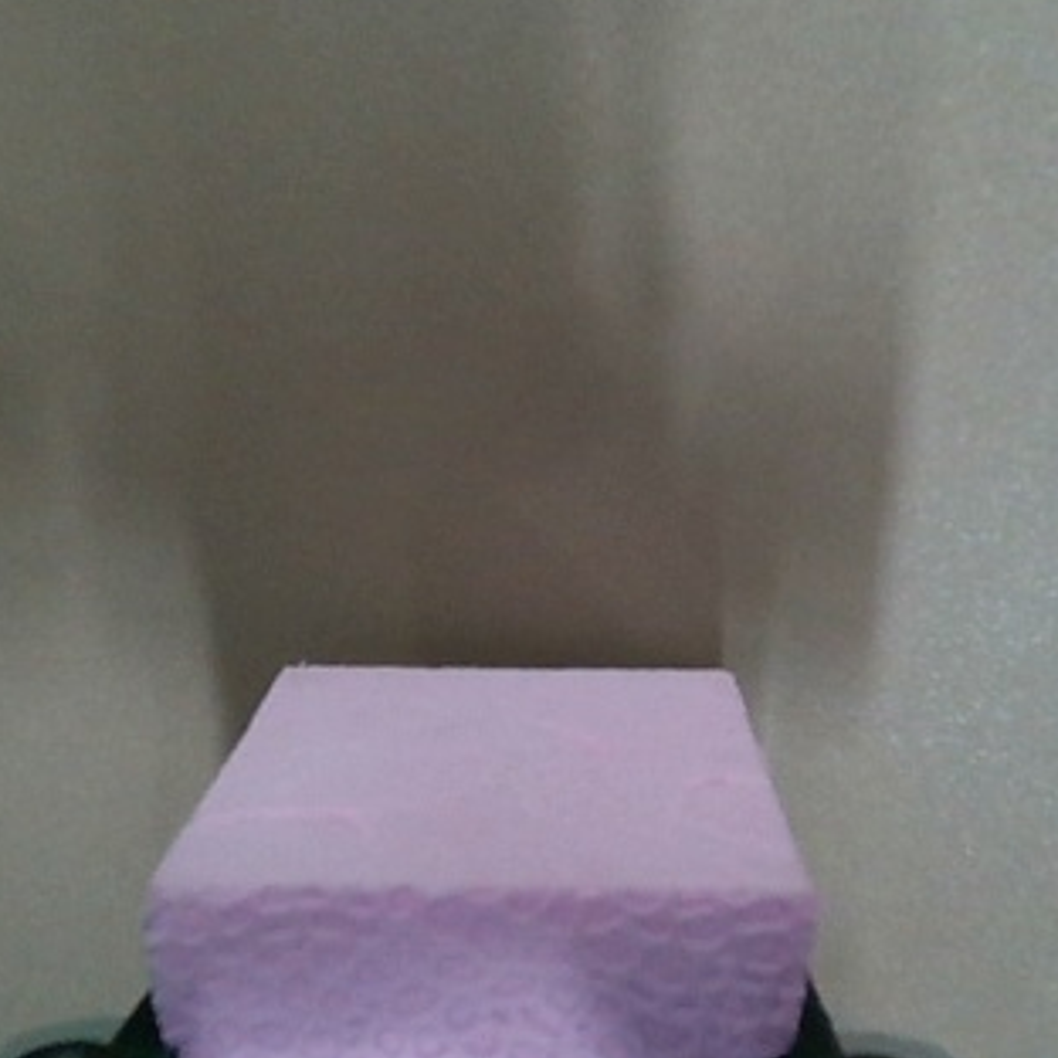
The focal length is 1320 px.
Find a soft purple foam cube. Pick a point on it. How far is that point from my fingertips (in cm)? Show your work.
Where the fingertips would meet: pixel (501, 1003), depth ≈ 16.4 cm
Soft purple foam cube: pixel (479, 924), depth ≈ 11.6 cm
Ahead = object depth - fingertip depth = 11.6 - 16.4 = -4.8 cm
Right of the fingertips ≈ 0.1 cm
Down from the fingertips ≈ -2.5 cm
Distance = sqrt(ahead^2 + right^2 + down^2) = sqrt((-4.8)^2 + 0.1^2 + (-2.5)^2) = 5.4 cm
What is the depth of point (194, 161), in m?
0.166
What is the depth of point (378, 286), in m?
0.168
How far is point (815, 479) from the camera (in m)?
0.168
